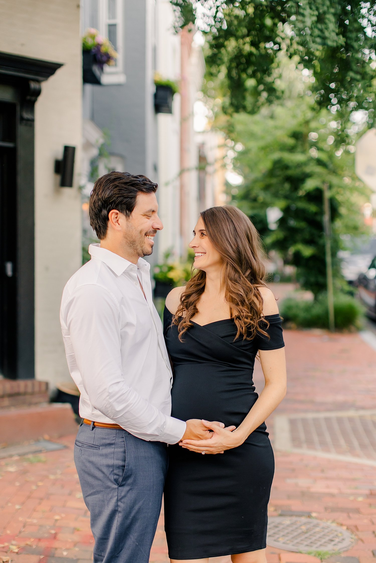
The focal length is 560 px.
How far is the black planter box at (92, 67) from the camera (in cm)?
678.9
